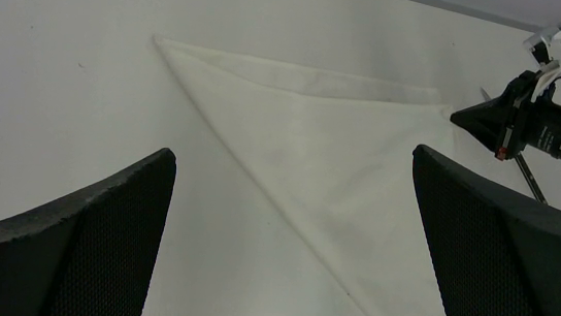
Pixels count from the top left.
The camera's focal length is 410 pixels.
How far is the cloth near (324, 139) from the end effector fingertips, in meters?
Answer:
The distance from the fingertips to the cloth near (324, 139) is 0.437 m.
